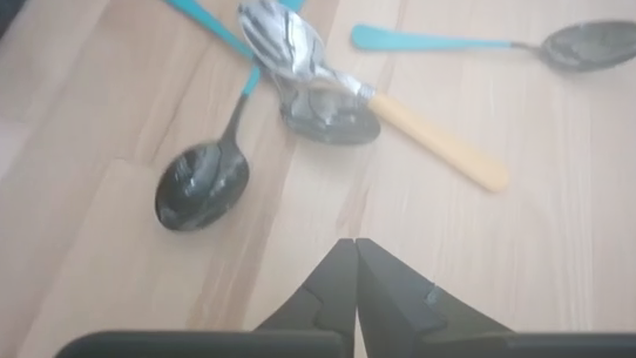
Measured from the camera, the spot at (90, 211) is 7.6 inches away.
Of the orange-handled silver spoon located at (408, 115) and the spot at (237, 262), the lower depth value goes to the spot at (237, 262).
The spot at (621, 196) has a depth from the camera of 9.4 inches.
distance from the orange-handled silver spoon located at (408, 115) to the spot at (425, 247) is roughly 3.1 inches
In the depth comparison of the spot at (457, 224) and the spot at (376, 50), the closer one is the spot at (457, 224).
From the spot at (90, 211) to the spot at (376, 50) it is 7.7 inches.
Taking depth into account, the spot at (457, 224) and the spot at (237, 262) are 4.9 inches apart.
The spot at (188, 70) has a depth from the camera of 9.1 inches.
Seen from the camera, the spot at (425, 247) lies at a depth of 8.3 inches.
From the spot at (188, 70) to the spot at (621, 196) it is 11.0 inches.
